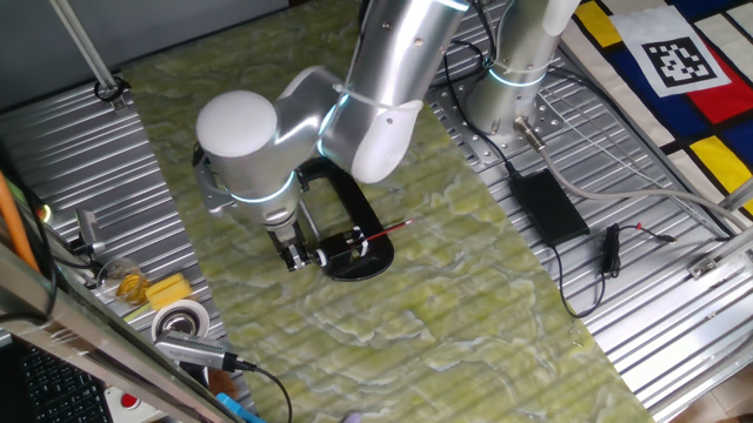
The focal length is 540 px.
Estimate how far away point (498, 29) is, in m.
1.025
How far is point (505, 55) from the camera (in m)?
1.030
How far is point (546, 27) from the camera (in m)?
0.941
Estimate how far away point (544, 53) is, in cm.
100.7
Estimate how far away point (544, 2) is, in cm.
89.0
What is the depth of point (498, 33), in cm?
102.5
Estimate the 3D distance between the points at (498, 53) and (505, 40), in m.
0.037
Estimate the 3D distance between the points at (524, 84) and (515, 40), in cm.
11.0
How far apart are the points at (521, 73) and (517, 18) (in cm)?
11.9
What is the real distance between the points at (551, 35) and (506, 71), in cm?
11.4
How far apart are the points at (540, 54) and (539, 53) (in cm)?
0.5
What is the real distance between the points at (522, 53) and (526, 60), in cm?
1.9
